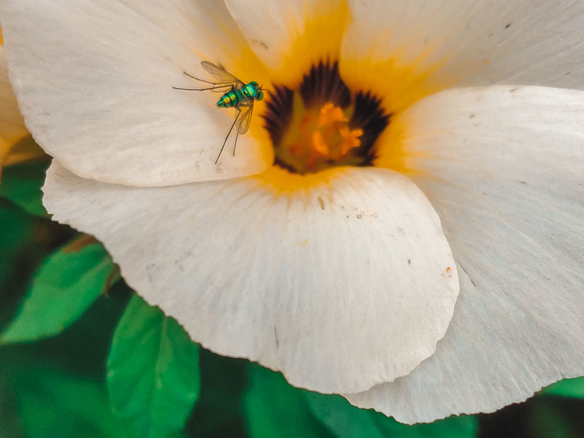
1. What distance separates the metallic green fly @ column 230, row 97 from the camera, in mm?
92
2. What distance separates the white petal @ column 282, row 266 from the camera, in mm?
87
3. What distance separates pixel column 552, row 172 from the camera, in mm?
91
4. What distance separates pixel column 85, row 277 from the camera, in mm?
101
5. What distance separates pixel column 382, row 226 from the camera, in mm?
90
